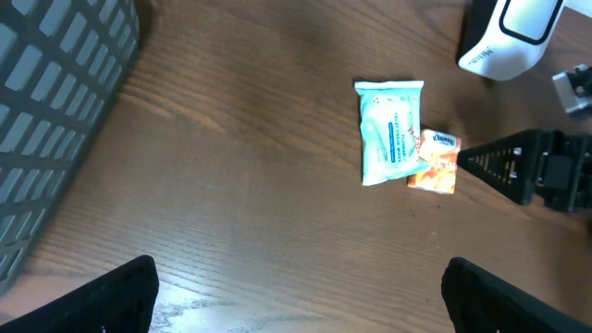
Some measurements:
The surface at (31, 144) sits 8.2 in from the camera.
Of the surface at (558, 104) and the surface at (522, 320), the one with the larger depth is the surface at (558, 104).
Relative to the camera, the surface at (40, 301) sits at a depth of 11.6 in.
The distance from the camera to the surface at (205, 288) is 13.0 in.
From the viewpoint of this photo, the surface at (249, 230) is 13.6 in away.
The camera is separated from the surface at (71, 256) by 12.0 in.
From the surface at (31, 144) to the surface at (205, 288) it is 8.3 in.
